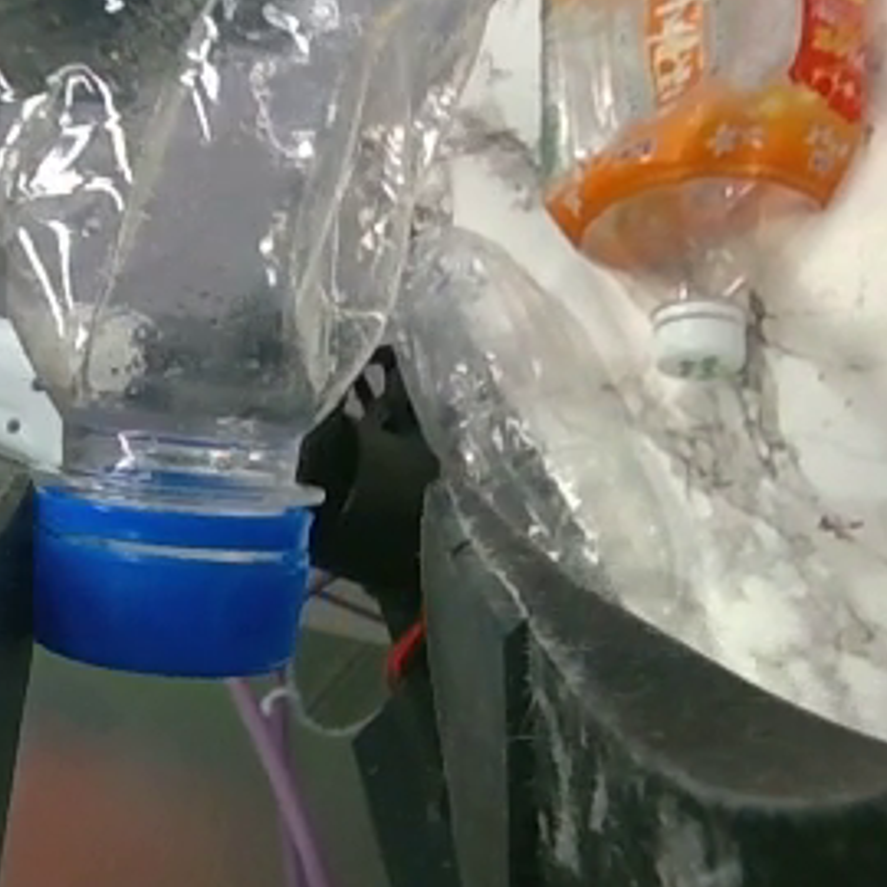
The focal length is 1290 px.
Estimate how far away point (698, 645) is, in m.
0.410
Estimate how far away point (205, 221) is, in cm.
12.6
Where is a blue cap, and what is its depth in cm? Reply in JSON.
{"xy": [185, 592], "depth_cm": 12.7}
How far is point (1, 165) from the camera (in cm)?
13.6
